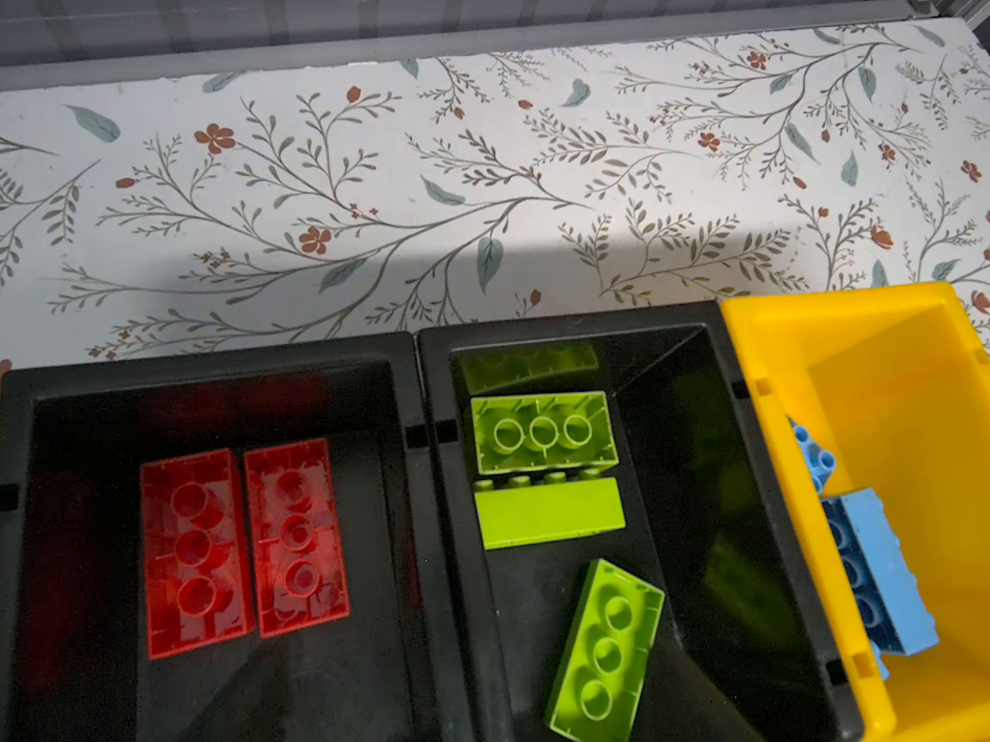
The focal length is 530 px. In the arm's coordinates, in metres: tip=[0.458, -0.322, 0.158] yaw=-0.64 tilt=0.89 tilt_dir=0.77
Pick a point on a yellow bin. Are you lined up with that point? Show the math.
Yellow bin: at (893, 354)
Spot straight below the gripper: (423, 649)
Gap right in the picture ≈ 0.215 m
Gap up in the picture ≈ 0.109 m
Picture right, in the arm's axes = (cos(yaw), sin(yaw)) = (cos(-0.64), sin(-0.64)) = (0.802, -0.597)
Picture up, in the arm's axes = (-sin(yaw), cos(yaw)) = (0.597, 0.802)
Move = gap right × picture right + gap up × picture up = 0.215 × (0.802, -0.597) + 0.109 × (0.597, 0.802) = (0.238, -0.041) m
Target = tip + move = (0.458, -0.322) + (0.238, -0.041) = (0.696, -0.363) m
Length of the move = √(0.238² + (-0.041)²) = 0.242 m
Lined up (within 0.02 m)? 0.242 ≥ 0.02, so no
